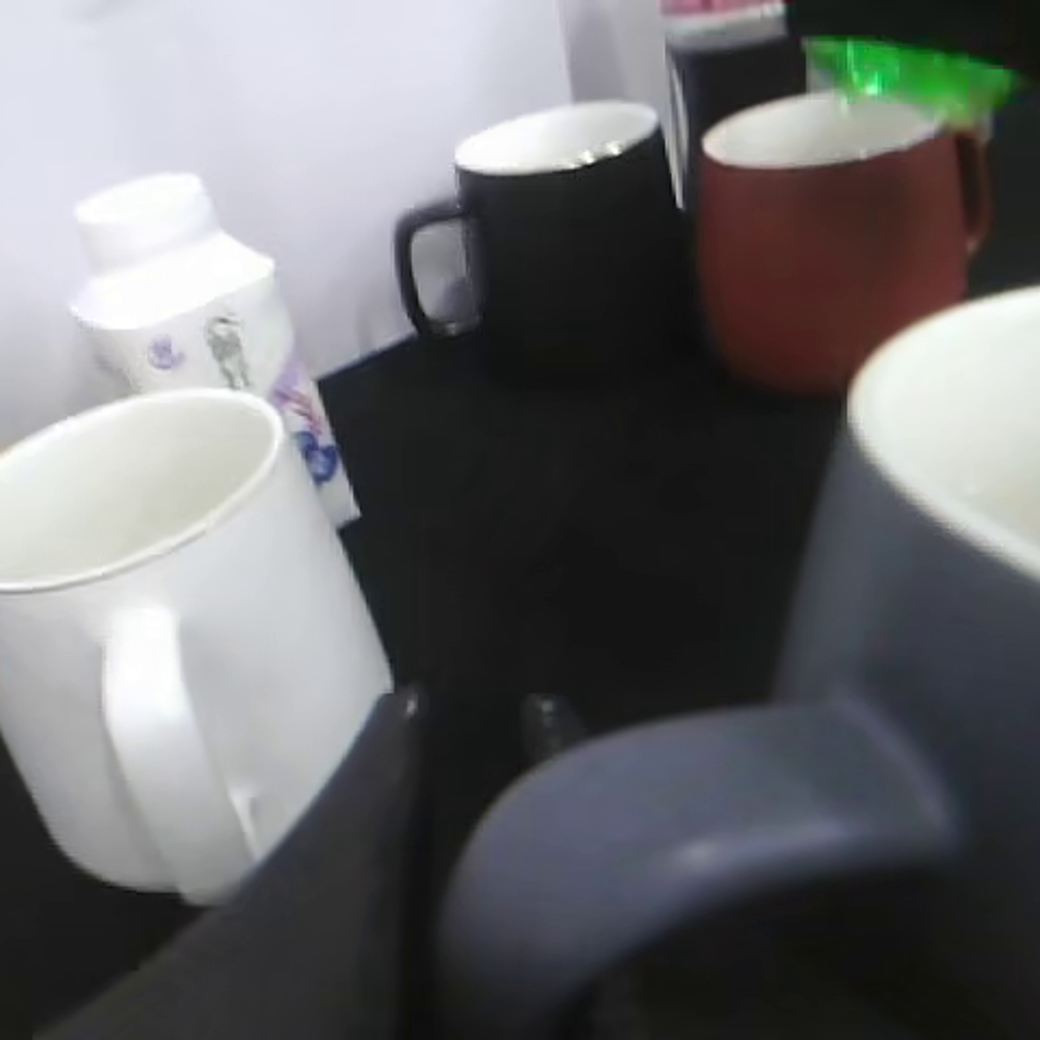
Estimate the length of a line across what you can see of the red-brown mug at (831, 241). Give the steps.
Physical size ~ 9.4 cm
Edges: (696, 241), (980, 241)
Size in pixels = 980 - 696 = 284 px
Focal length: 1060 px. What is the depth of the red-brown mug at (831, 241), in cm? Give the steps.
Distance from the camera = focal length * physical size / size in pixels = 1060 * 9.4 / 284 = 35.1 cm
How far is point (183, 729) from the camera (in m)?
0.184
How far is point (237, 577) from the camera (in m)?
0.215
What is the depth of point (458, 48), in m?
0.472
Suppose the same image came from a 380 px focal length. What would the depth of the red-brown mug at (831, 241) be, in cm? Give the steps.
Distance from the camera = focal length * physical size / size in pixels = 380 * 9.4 / 284 = 12.6 cm
